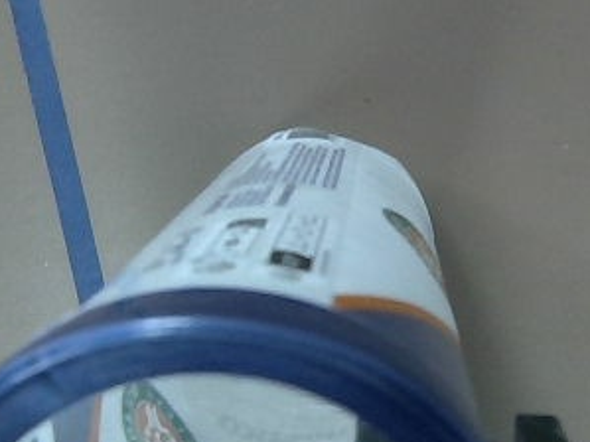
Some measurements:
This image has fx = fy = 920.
Prompt: What's the z-distance of the point at column 571, row 87 from the camera? Measure in cm.
Response: 30.5 cm

Prompt: Compute the depth of the point at column 66, row 46 in camera coordinates. Measure in cm.
Response: 31.4 cm

Prompt: Distance of the point at column 571, row 87 relative to the point at column 66, row 46? Measure in cm.
Response: 16.8 cm

Prompt: If you measured straight from the point at column 364, row 87 to the point at column 555, row 24 with a ruler, what would you get? Measure in cm.
Response: 6.7 cm

